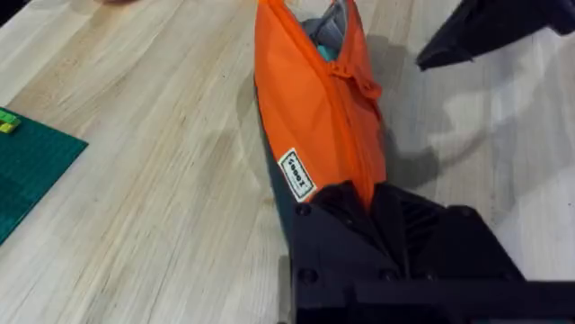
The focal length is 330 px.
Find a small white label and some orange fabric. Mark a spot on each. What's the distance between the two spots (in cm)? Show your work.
Small white label: at (302, 185), depth ≈ 22.5 cm
Orange fabric: at (318, 94), depth ≈ 21.5 cm
Offset across the image ≈ 6.1 cm
Depth offset = 22.5 − 21.5 = 1.0 cm
Straight-line distance = √(offset across the image² + depth offset²) = √(6.1² + 1.0²) = 6.2 cm
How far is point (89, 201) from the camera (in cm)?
27.1
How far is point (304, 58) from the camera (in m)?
0.221
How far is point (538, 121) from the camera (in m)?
0.317
